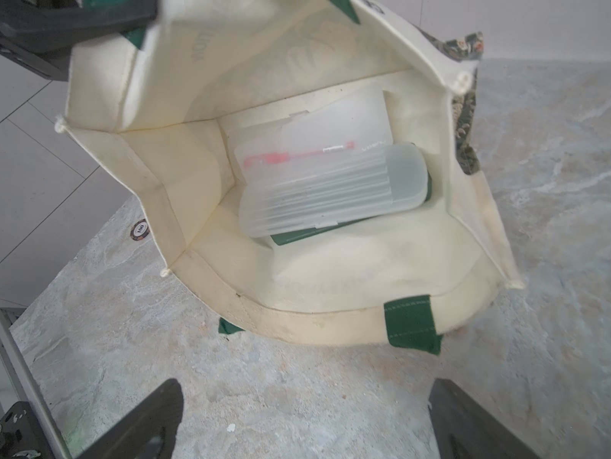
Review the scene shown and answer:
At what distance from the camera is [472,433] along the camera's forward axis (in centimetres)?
6.8

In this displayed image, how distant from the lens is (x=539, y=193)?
0.915ft

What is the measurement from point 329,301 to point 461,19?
1.467 ft

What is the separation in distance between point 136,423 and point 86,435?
0.35m

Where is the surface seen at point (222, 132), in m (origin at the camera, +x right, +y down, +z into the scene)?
(-0.114, -0.124, 0.359)

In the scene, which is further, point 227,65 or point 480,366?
point 227,65

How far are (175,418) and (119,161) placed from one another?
0.577ft

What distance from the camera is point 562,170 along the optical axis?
0.28 m

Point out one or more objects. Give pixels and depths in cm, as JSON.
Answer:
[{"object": "canvas bag", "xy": [327, 322], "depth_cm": 24.9}]

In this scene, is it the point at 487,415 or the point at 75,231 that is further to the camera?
the point at 75,231

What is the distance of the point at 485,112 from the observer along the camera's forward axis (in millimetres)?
359

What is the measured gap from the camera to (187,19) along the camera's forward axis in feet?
0.60

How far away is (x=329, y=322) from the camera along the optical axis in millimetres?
249

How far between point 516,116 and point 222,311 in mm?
425

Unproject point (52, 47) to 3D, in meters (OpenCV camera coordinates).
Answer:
(-0.155, -0.104, 0.163)

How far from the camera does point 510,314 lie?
0.760 ft

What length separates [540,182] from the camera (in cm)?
28.6

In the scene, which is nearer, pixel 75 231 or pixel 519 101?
pixel 519 101
